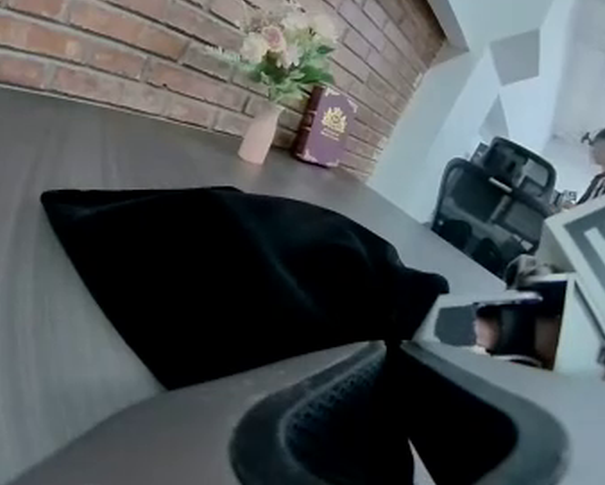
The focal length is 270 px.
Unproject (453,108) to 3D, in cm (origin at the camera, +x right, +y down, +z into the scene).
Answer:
(56.5, -52.4, 84.5)

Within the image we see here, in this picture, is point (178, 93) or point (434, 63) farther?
point (434, 63)

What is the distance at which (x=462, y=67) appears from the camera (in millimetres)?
790

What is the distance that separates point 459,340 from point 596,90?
14.624 ft

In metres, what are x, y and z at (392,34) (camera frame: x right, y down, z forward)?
(0.261, -0.693, 0.703)

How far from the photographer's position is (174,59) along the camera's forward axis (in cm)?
48.6

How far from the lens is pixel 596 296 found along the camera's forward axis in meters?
0.070

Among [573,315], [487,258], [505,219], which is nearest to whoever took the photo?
[573,315]

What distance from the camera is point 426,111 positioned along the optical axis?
91.5cm

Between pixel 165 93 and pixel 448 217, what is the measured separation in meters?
1.053

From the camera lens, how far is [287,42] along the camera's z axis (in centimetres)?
37.9

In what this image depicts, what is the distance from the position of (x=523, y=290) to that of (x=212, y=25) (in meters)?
0.675

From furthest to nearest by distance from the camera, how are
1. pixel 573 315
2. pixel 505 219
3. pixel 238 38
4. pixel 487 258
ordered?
pixel 487 258 > pixel 505 219 > pixel 238 38 > pixel 573 315

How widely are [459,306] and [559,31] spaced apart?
1647 mm

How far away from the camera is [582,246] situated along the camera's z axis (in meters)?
0.080

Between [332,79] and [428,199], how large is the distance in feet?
2.714

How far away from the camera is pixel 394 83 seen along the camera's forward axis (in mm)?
860

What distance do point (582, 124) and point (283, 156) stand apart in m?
5.152

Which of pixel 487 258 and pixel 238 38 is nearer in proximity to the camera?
pixel 238 38

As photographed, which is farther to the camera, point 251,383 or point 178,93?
point 178,93

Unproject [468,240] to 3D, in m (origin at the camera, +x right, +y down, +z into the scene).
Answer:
(0.669, 0.007, 0.964)

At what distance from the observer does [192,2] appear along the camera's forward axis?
42.3 centimetres

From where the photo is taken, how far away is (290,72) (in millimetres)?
427
